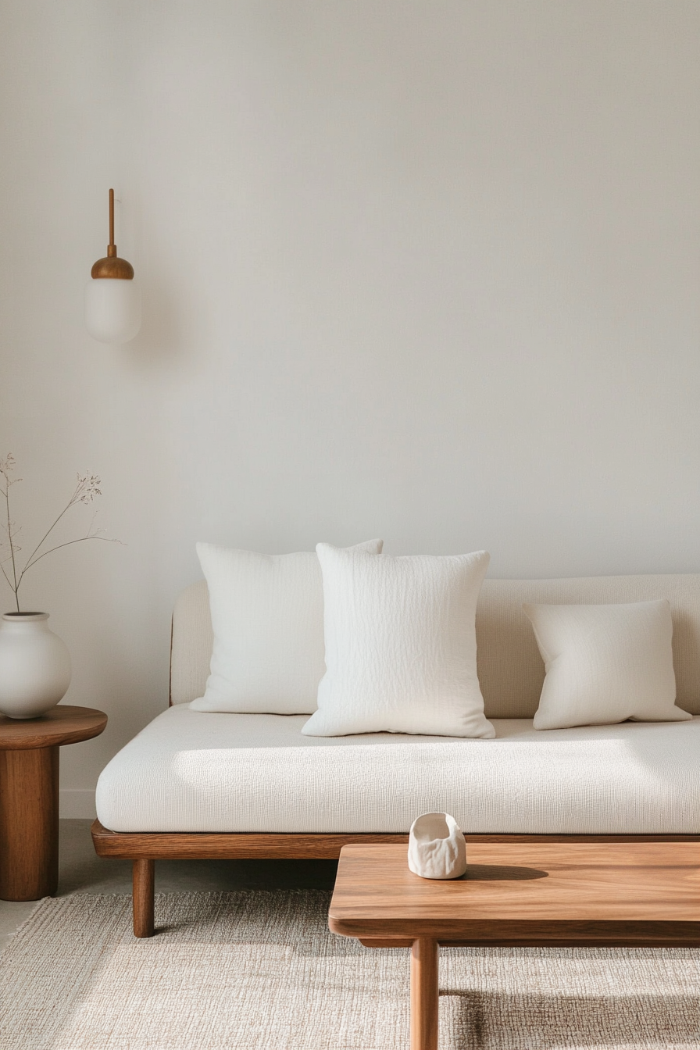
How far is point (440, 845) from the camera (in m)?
1.834
